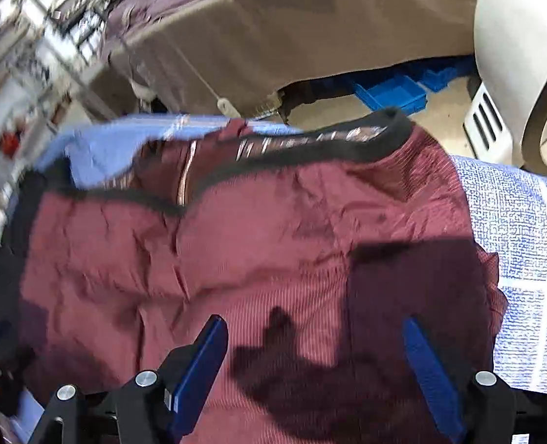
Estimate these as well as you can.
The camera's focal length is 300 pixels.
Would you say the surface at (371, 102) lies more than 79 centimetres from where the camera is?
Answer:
Yes
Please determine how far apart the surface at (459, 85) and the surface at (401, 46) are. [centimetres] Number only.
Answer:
44.0
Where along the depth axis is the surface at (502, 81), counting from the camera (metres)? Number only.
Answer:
0.610
